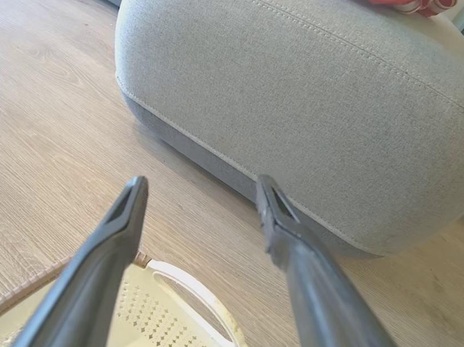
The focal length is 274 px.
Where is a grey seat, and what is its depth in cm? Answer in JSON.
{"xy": [302, 97], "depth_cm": 33.1}
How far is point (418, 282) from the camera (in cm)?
51.8
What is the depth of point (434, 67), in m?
0.287
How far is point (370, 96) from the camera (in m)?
0.298
